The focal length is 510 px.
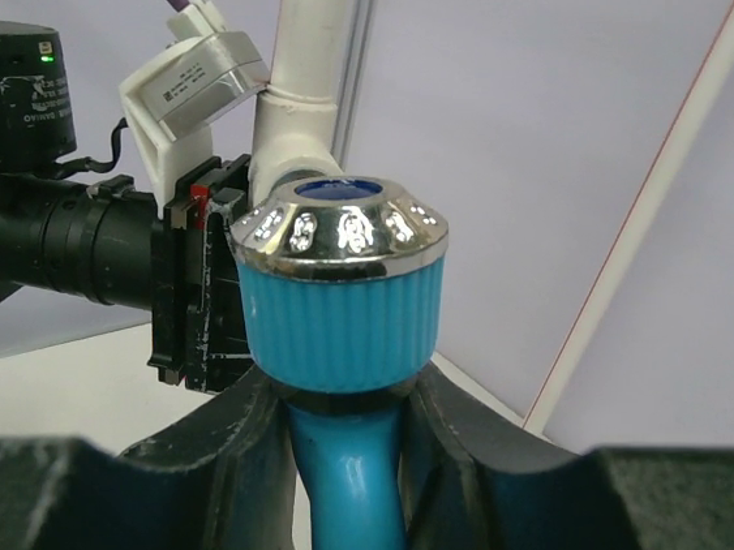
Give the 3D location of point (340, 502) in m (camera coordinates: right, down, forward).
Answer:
(-0.005, 0.042, 0.092)

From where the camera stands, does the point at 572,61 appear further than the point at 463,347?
No

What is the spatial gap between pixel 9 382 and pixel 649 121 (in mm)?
860

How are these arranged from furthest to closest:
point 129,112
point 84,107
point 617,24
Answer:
point 84,107 → point 617,24 → point 129,112

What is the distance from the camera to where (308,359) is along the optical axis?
8.7 cm

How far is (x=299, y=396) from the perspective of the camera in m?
0.094

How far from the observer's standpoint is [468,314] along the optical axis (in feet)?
2.796

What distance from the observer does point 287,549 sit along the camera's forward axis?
108 mm

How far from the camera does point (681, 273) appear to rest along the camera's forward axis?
0.605 meters

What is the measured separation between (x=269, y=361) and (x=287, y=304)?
1.6 cm

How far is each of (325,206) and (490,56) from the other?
2.448 ft

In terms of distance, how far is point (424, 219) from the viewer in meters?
0.090

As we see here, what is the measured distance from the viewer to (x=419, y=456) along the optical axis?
0.288ft

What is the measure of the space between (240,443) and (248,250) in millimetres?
31

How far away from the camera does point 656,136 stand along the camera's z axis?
0.603m

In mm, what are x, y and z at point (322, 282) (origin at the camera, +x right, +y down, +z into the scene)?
(-7, 1, 79)

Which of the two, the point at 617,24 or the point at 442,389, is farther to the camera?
the point at 617,24
